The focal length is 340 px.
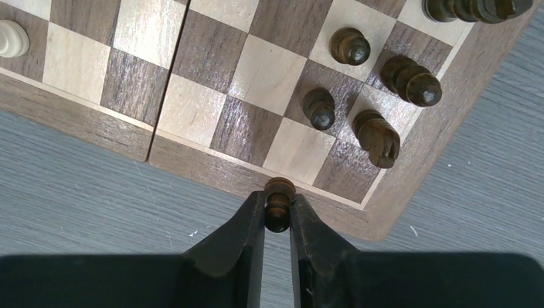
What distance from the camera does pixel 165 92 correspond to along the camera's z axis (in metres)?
0.168

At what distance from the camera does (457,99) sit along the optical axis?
0.527 feet

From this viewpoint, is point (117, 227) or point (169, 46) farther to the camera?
point (117, 227)

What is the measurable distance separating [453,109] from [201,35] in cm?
12.7

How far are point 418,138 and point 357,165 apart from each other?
3.4 cm

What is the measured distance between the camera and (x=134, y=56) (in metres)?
0.162

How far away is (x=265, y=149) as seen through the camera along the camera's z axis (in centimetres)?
17.7

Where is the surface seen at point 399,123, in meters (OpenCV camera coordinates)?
(0.065, -0.015, 0.167)

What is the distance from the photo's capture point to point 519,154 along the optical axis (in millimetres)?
195

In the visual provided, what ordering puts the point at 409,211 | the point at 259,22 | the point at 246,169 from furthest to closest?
the point at 409,211 > the point at 246,169 > the point at 259,22

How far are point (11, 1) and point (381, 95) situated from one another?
177 millimetres

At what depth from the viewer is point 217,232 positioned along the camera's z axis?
97 millimetres

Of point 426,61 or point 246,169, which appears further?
point 246,169

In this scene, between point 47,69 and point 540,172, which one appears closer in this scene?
point 47,69

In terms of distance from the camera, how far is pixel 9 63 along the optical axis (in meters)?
0.167

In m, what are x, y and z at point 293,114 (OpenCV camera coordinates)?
(0.011, -0.020, 0.168)

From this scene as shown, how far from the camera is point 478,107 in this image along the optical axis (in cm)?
18.6

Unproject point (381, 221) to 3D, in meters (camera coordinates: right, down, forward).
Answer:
(0.063, 0.039, 0.191)

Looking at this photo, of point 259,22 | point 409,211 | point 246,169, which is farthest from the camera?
point 409,211

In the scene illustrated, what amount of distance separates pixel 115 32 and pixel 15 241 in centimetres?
18.6

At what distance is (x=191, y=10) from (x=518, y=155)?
0.201 meters

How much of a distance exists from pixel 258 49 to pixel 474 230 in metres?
0.185

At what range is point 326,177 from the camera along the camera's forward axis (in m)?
0.181
